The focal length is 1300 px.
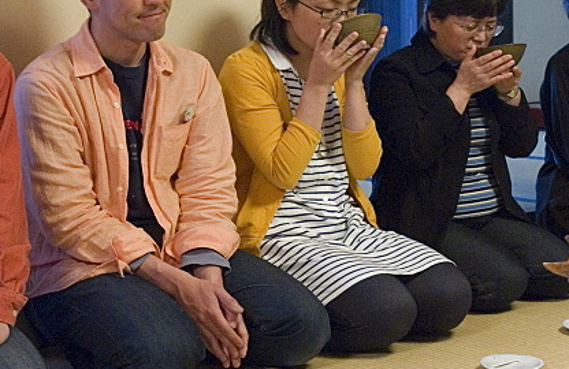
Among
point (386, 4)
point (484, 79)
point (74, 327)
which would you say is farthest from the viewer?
point (386, 4)

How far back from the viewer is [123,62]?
10.8ft

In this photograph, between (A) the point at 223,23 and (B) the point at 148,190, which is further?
(A) the point at 223,23

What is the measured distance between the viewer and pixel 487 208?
161 inches

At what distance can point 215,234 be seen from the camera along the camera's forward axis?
3.20 m

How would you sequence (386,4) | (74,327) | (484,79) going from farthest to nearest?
(386,4), (484,79), (74,327)

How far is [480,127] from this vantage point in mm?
3968

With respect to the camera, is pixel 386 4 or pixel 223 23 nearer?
pixel 223 23

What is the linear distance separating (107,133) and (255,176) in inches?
19.8

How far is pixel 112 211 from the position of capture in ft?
10.5

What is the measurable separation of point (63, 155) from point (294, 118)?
0.63 m

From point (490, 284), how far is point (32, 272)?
134 cm

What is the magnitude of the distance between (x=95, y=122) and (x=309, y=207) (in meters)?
0.71

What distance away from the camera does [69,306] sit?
10.2 feet

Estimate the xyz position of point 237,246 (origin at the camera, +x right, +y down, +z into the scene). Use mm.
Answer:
(-118, 158, 3307)

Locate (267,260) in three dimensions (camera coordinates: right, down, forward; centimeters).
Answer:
(-5, 20, 349)

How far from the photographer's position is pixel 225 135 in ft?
11.0

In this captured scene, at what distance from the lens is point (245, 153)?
11.7 ft

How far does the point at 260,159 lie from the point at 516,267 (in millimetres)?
899

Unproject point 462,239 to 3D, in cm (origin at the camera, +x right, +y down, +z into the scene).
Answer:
(54, 17, 391)

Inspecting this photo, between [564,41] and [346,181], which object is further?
[564,41]

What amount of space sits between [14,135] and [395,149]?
122 centimetres

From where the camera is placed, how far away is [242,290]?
325 cm
